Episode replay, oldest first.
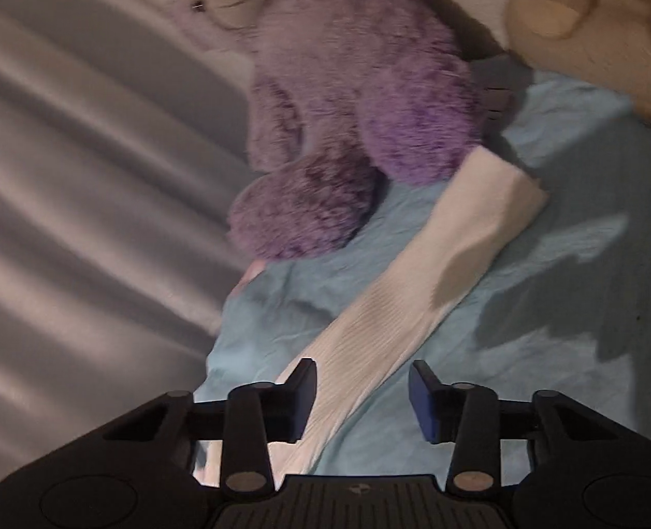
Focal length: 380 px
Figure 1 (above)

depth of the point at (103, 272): 50.2 cm.
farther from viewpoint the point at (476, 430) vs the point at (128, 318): The point at (128, 318).
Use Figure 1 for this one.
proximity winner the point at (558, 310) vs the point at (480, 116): The point at (558, 310).
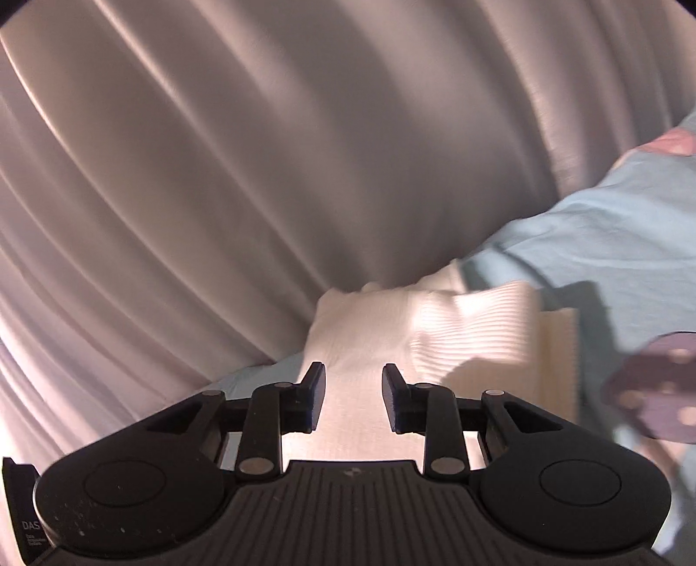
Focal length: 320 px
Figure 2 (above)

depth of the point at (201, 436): 6.4 cm.
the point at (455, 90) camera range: 28.1 cm.
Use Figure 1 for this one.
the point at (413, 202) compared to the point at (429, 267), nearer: The point at (429, 267).
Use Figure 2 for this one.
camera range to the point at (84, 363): 58.8 cm.
